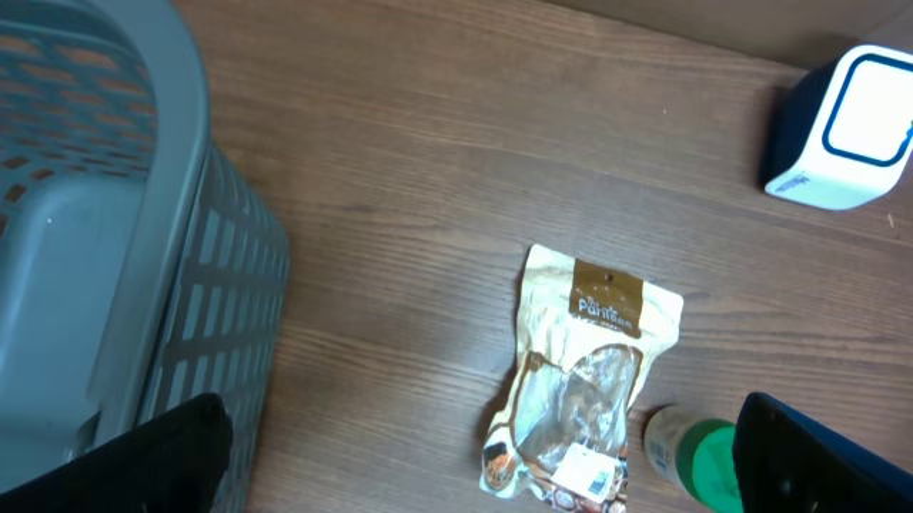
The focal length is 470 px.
[request] To reach the green-lidded jar from the image centre, should the gripper move towards or away from the image's right edge?
[A] away from
[B] towards
[reply] B
[request] Suppose you stand behind the camera facing the same way. Which shoulder, left or right, is the green-lidded jar farther from?
[A] right
[B] left
[reply] B
[request] To move the grey slatted basket near column 99, row 242 away from the middle of the image, do I slide it left or right?
[A] right
[B] left
[reply] B
